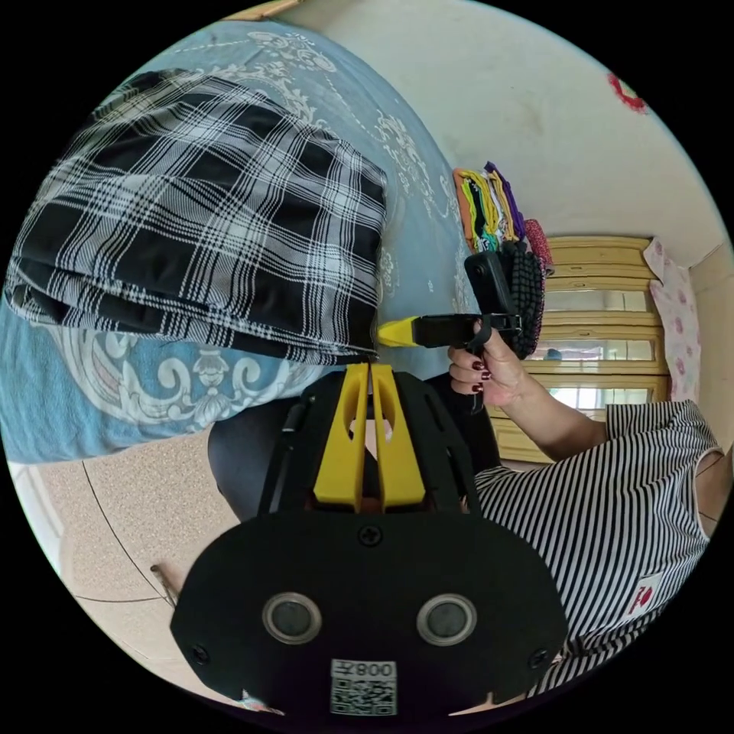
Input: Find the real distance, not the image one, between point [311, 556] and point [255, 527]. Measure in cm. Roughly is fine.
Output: 2 centimetres
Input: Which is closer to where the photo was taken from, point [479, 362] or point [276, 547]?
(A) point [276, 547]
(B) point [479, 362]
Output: (A)
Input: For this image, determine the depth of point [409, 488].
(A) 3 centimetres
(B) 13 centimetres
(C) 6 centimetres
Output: (C)
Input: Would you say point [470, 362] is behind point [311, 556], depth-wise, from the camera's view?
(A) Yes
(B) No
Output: (A)
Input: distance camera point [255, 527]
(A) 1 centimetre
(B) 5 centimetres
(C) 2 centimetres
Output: (B)
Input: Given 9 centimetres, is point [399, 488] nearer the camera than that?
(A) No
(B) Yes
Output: (B)
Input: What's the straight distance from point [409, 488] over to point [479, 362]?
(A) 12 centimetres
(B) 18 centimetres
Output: (B)
